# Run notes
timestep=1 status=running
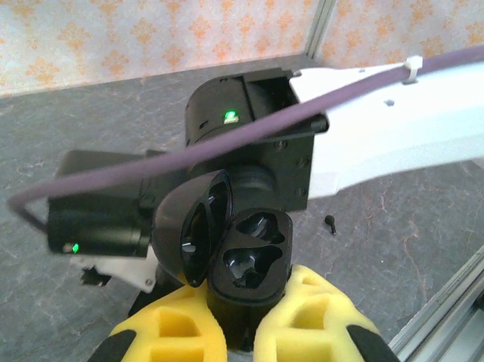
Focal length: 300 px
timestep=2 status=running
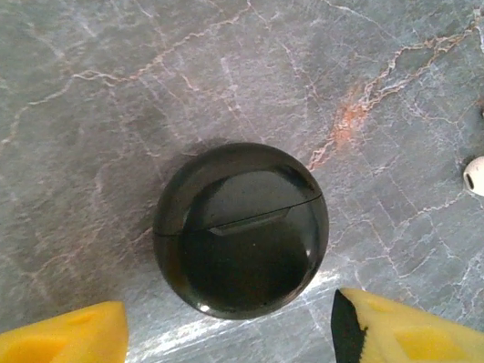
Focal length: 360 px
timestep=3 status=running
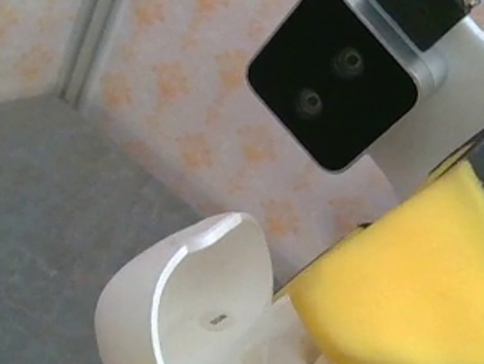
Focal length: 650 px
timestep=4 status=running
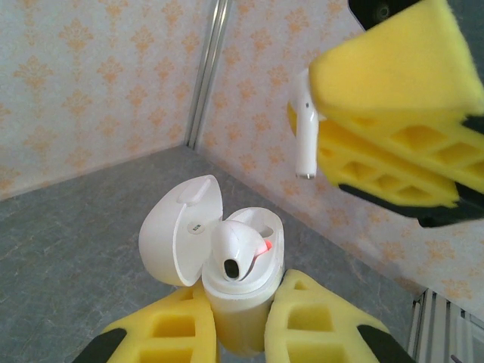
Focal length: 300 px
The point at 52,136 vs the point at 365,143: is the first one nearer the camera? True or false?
False.

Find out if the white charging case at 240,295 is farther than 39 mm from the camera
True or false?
True.

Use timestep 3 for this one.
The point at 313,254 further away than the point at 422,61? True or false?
True.

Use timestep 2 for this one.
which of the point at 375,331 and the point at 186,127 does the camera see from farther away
The point at 186,127.

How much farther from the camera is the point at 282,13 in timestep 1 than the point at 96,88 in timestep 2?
749 mm.

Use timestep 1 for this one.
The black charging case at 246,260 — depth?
About 86 mm.

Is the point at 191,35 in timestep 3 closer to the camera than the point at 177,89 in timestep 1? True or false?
False.

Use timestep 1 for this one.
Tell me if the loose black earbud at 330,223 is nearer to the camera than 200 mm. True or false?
False.

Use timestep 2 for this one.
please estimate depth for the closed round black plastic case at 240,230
About 88 mm.

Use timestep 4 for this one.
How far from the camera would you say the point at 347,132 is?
About 87 mm.

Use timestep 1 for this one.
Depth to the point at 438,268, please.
About 452 mm.

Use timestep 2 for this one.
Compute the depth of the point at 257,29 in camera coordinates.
About 104 mm.

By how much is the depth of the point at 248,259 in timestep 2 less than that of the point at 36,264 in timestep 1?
269 mm.

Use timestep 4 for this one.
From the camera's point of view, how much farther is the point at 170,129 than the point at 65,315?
About 436 mm.

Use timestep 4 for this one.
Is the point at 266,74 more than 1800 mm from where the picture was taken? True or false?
False.

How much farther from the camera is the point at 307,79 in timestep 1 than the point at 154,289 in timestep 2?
60 mm.

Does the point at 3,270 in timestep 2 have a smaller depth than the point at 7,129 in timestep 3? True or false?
True.

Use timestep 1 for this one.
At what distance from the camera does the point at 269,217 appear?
About 102 mm.

